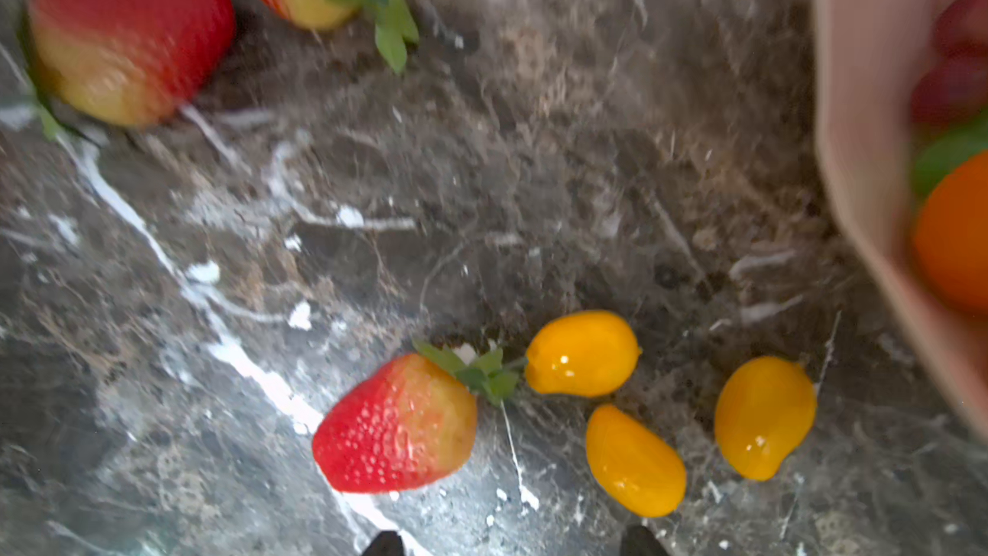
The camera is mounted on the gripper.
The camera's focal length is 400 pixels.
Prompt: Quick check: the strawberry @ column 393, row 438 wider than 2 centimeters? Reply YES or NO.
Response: YES

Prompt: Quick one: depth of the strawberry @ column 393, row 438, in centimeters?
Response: 12.1 centimeters

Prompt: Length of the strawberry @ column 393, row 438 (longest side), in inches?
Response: 2.7 inches

